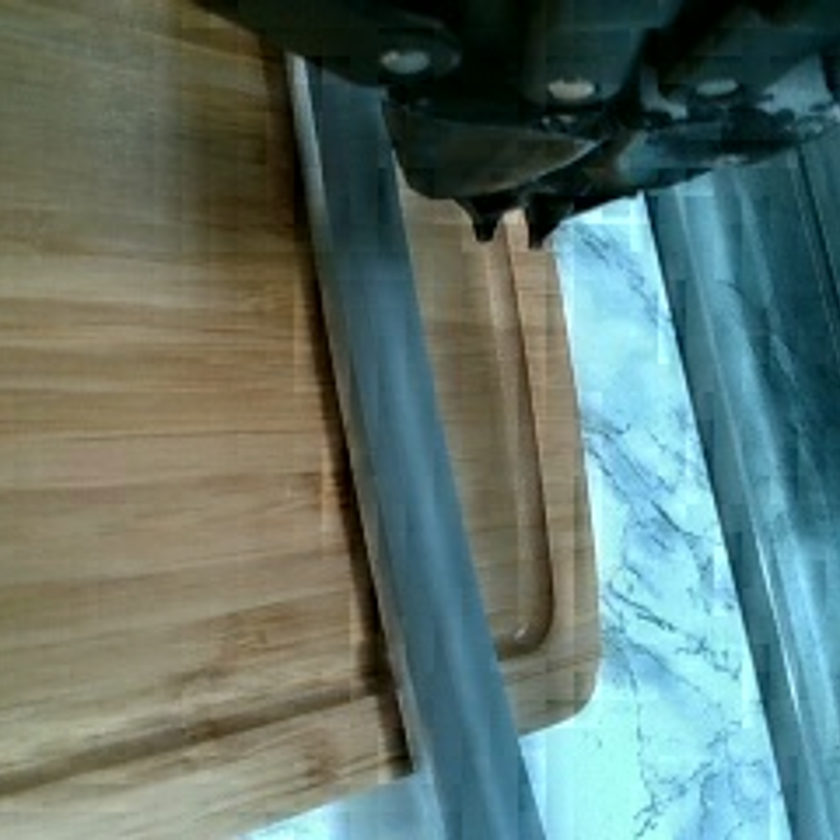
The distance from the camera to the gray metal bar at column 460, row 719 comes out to 178 mm.
